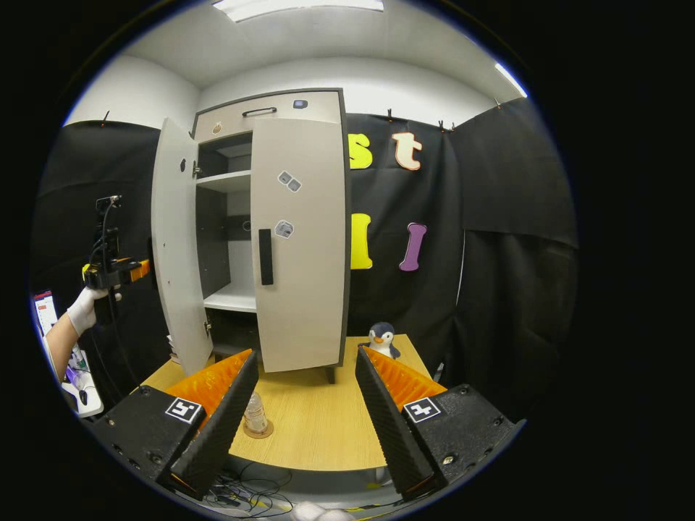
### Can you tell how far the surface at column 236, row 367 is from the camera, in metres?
~0.107 metres

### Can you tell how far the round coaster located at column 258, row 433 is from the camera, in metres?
~0.367 metres

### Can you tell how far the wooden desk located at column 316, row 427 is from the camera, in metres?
~0.446 metres

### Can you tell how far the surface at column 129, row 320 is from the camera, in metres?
~0.693 metres

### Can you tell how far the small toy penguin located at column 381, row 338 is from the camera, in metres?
~0.731 metres

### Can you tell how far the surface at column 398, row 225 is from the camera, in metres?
~1.135 metres

